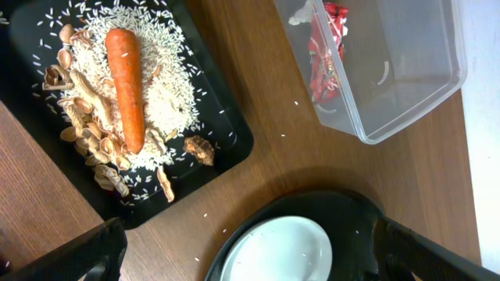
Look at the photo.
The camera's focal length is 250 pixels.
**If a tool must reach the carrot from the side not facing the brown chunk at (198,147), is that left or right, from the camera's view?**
left

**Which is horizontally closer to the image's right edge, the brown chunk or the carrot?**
the brown chunk

